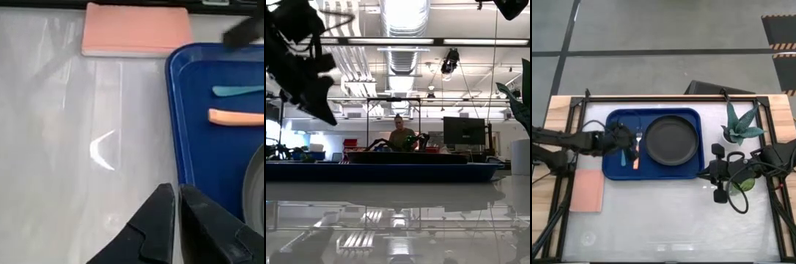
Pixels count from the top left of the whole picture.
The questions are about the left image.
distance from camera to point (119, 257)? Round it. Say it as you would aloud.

Six centimetres.

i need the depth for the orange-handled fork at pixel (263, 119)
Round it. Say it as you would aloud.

Forty-three centimetres.

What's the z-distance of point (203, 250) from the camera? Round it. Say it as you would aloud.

Seven centimetres.

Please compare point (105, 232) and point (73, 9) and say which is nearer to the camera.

Point (105, 232).

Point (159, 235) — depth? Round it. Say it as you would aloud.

Seven centimetres.

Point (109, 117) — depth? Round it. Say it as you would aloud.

Forty-five centimetres.

